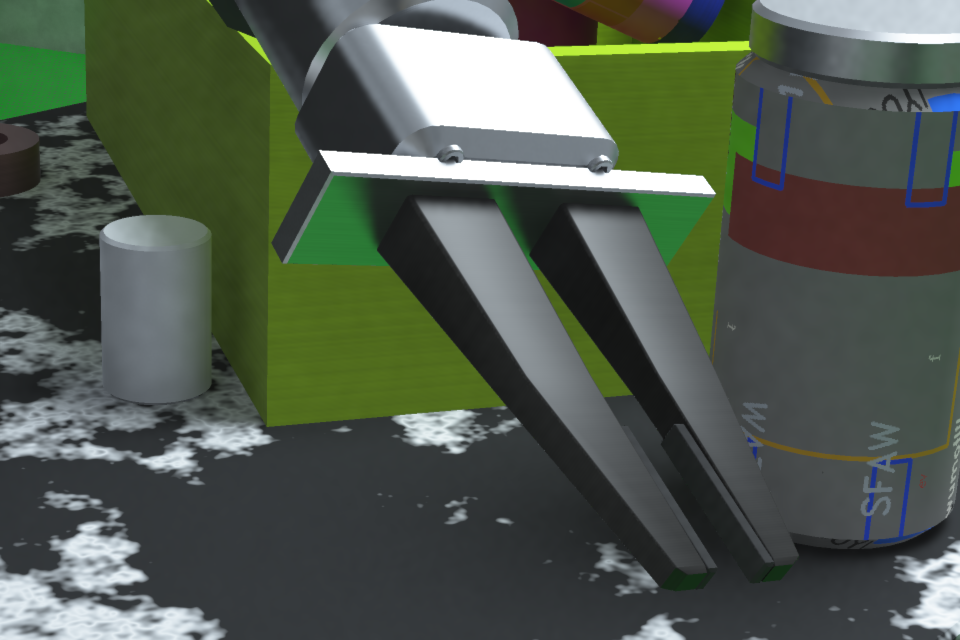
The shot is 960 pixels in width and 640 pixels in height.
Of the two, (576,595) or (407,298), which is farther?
(407,298)

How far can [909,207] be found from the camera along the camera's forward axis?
21.67 inches

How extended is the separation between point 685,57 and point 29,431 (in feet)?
0.799

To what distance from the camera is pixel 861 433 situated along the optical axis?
0.573 m

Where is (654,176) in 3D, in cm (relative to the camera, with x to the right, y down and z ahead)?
(3.2, -2.7, 37.6)

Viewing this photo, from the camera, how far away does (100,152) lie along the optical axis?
95.1cm

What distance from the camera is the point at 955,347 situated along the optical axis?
0.575m

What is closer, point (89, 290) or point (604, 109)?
point (604, 109)

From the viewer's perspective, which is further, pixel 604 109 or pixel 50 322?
pixel 50 322

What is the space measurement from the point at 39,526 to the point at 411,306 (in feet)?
0.474

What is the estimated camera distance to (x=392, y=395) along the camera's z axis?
66.8 centimetres

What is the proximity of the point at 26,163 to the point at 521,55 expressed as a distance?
0.547 m

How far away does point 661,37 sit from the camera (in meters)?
0.939

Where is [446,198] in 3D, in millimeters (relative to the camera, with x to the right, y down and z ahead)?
(-6, -21, 345)

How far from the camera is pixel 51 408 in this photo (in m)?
0.663

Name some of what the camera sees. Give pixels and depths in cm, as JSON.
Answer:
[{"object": "jar", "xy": [846, 265], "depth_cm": 55.7}]

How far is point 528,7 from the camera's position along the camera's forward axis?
0.949 m

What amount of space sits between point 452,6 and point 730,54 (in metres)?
0.306
